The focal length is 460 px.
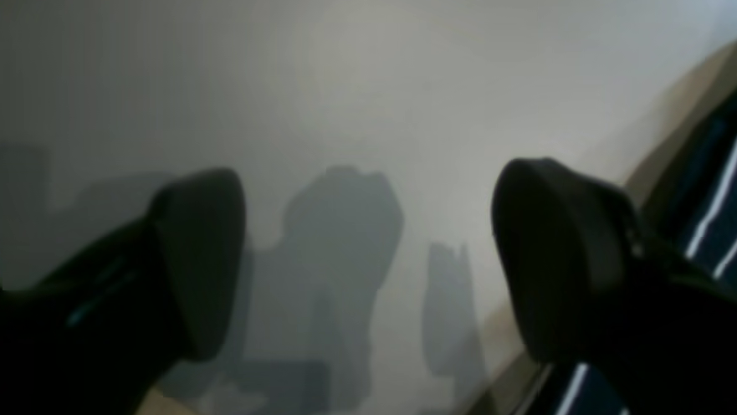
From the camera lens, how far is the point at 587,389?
0.531ft

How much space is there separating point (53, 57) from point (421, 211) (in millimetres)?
134

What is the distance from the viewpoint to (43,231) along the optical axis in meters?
0.154

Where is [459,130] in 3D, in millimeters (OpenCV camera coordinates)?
(34, -28, 168)

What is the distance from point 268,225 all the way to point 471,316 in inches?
3.18

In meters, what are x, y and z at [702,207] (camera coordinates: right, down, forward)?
(0.129, 0.000, 0.170)

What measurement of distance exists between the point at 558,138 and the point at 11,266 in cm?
19.6

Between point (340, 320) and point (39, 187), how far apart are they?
110 mm

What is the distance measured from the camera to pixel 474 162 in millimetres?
168

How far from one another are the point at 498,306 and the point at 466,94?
80mm

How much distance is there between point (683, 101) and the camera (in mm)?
175

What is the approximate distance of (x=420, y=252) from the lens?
166 mm

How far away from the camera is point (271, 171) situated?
0.162 meters

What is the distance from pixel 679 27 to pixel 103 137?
0.718ft

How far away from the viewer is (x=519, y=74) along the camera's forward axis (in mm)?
171

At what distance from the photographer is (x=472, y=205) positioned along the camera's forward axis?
168 millimetres

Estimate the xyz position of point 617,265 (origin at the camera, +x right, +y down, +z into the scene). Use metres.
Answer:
(0.037, 0.009, 0.066)

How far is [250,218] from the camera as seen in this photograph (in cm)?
16.0
